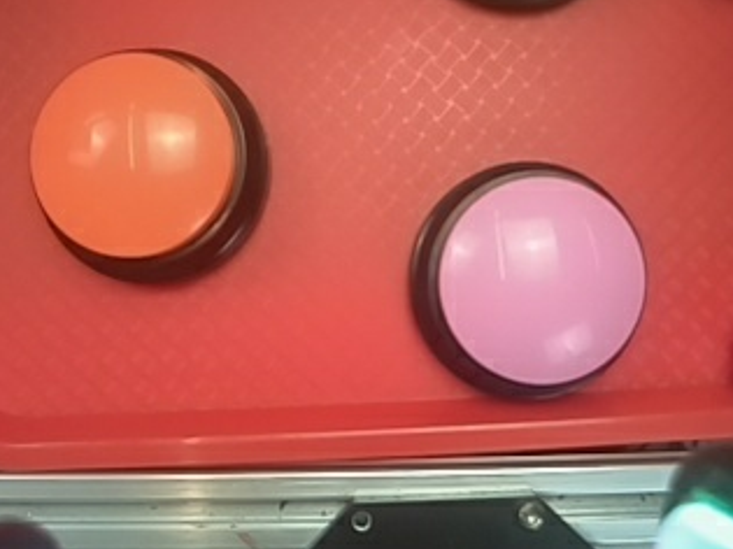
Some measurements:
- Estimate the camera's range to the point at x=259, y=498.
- roughly 286 mm
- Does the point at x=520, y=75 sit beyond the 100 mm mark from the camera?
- yes
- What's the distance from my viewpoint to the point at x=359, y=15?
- roughly 300 mm
